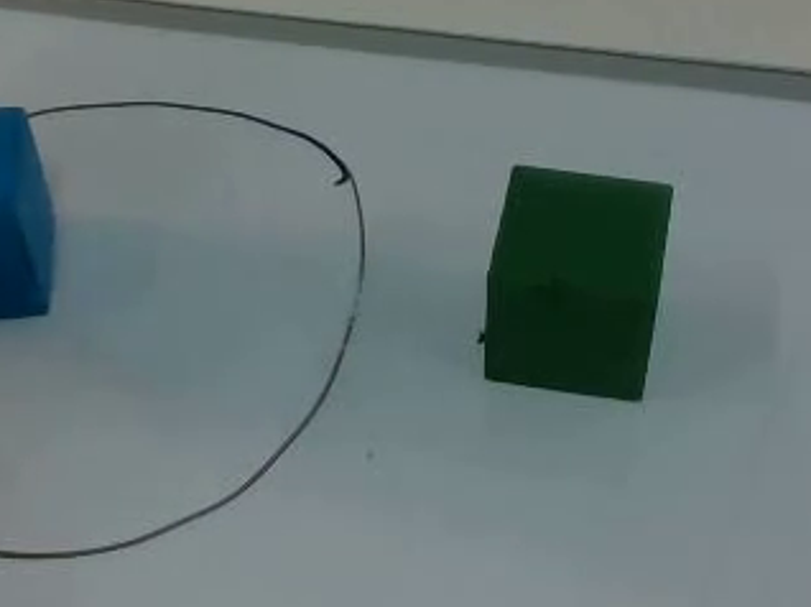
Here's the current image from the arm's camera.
Query: Identify the direction, left or right, in which the green cube at x=577, y=284 must move to be horizontally centred in the picture.
Result: Left.
Query: Based on the photo, is the green cube at x=577, y=284 too wide to grip with fingers that open to 8 cm? True or false?
Result: False.
